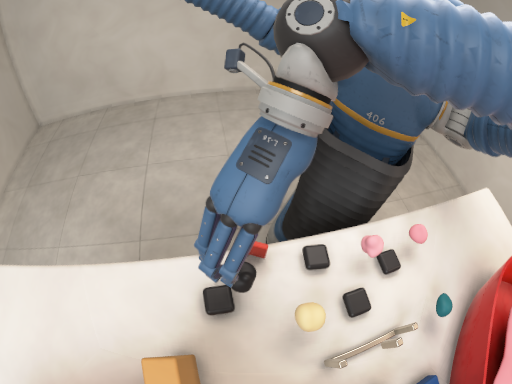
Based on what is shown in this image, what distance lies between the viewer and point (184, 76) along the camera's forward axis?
1999 mm

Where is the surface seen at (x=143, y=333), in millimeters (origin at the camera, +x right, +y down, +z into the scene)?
(-174, 219, 281)

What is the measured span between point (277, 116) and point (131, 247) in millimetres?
1250

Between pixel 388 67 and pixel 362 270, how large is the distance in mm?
358

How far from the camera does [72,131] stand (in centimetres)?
173.8

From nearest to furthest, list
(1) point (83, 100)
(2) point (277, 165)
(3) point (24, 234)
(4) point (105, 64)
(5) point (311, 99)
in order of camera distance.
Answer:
(5) point (311, 99)
(2) point (277, 165)
(3) point (24, 234)
(4) point (105, 64)
(1) point (83, 100)

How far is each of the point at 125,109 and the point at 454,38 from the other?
2.486 metres

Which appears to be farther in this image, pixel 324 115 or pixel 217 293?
pixel 217 293

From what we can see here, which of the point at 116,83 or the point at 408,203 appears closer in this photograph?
the point at 408,203

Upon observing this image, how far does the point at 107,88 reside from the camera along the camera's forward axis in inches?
72.03

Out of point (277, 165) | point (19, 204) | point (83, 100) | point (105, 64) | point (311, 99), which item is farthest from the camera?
point (83, 100)

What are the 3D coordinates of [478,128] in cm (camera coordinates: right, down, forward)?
(50.3, -14.3, 33.4)

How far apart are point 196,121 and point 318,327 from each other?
6.169 ft

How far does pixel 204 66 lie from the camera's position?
1969mm

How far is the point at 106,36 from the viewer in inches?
56.22

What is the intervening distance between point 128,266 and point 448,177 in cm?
258.6

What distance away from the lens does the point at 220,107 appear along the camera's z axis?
6.661 feet

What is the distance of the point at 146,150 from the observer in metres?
1.610

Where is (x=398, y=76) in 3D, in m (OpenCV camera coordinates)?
(0.100, -0.081, 0.126)

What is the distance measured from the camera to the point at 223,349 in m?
0.283

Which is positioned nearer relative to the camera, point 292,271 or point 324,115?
point 324,115

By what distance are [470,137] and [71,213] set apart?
1.969 meters

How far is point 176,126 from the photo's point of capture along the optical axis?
1.812 meters
